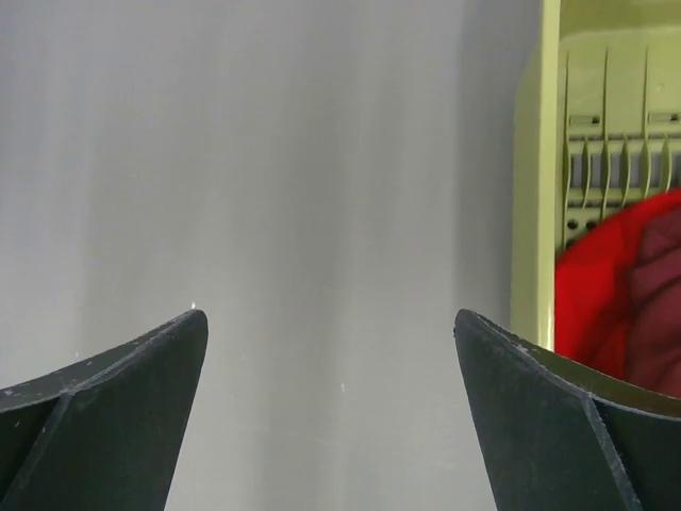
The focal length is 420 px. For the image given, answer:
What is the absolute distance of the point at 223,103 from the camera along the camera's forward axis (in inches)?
17.36

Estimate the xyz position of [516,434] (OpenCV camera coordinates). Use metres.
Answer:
(0.043, 0.042, 0.100)

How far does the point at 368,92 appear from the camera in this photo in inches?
16.40

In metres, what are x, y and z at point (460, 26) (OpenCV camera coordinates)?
(0.116, -0.226, 0.401)

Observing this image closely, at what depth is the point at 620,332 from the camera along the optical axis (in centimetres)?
34.2

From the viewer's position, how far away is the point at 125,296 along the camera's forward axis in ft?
1.513

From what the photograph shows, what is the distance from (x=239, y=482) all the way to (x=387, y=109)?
41.9 centimetres

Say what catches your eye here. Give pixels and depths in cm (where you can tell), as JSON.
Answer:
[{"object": "olive bin", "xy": [537, 160]}, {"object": "bright red shirt", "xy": [601, 282], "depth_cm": 34.8}]

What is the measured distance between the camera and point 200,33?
44.4cm

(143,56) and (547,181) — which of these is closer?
(547,181)

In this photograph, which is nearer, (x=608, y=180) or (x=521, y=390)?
(x=521, y=390)

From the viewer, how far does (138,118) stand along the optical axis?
0.457 meters

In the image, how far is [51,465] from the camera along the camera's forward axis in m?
0.068

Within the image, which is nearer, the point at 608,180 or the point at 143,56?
the point at 608,180

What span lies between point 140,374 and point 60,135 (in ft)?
1.620

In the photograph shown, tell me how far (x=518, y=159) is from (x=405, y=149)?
10.6 centimetres

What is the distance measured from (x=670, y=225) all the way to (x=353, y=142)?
284 millimetres

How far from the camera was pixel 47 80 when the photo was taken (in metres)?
0.475
